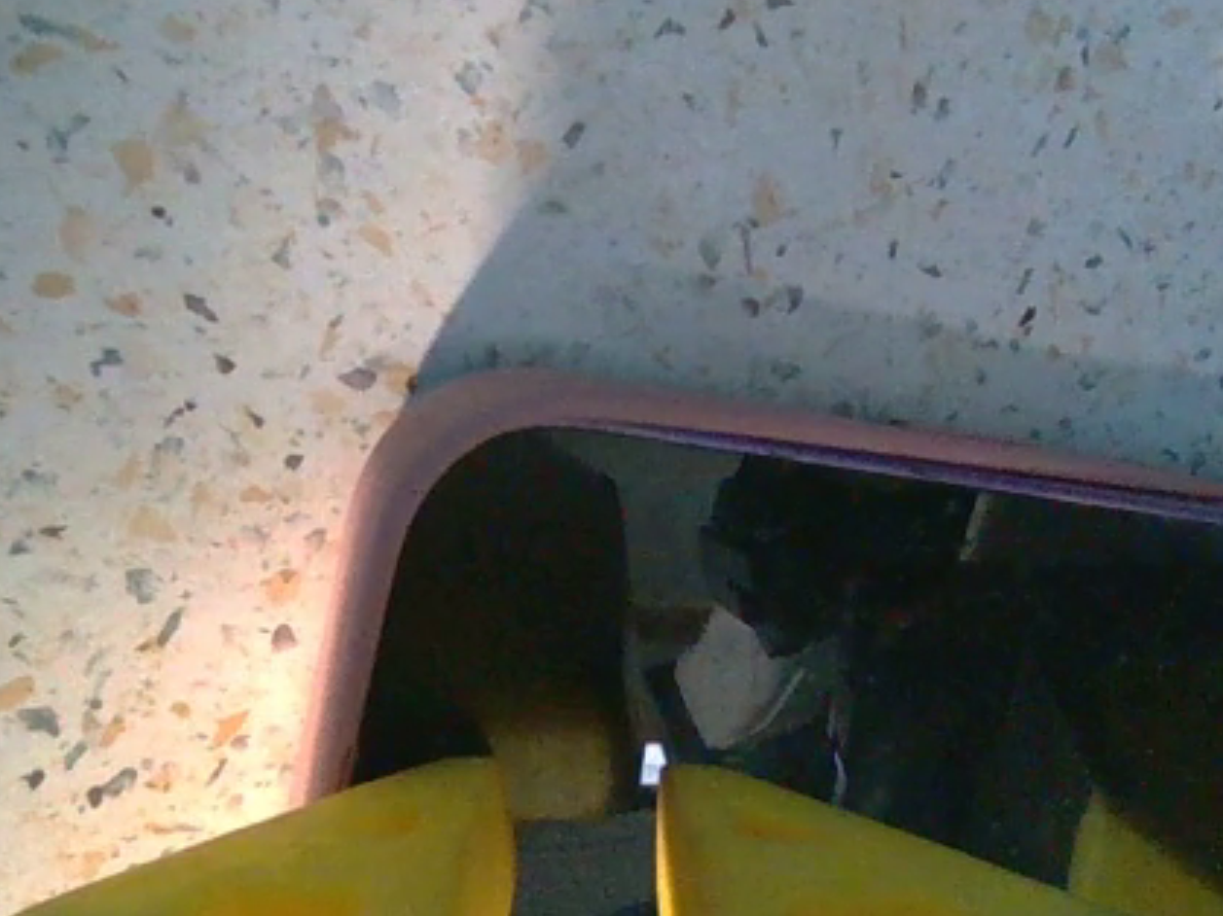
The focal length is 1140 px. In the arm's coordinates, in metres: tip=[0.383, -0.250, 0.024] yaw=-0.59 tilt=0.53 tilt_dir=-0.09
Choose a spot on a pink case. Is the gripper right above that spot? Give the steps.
Pink case: pixel (354, 584)
Spot straight below the gripper: (555, 803)
Offset right in the image ≈ -0.015 m
Offset up in the image ≈ 0.022 m
Image right, in the arm's axes = (cos(yaw), sin(yaw)) = (cos(-0.59), sin(-0.59)) = (0.831, -0.556)
Image up, in the arm's axes = (-sin(yaw), cos(yaw)) = (0.556, 0.831)
Move = offset right · image right + offset up · image up = -0.015 · (0.831, -0.556) + 0.022 · (0.556, 0.831) = (0.000, 0.027) m
New position = tip + move = (0.383, -0.250) + (0.000, 0.027) = (0.383, -0.223) m
Length of the move = √(0.000² + 0.027²) = 0.027 m
Lined up (within 0.02 m)? 0.027 ≥ 0.02, so no
